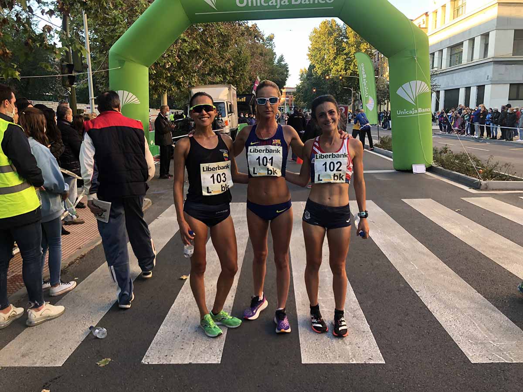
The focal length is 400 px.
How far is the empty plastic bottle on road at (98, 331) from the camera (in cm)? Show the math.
Edge pixels: (89, 329), (107, 332)
Actual size ~ 16.3 cm
Size in pixels = sqrt((107 - 89)**2 + (332 - 329)**2) = 18 px
Depth = focal length * actual size / size in pixels = 400 * 16.3 / 18 = 362.2 cm
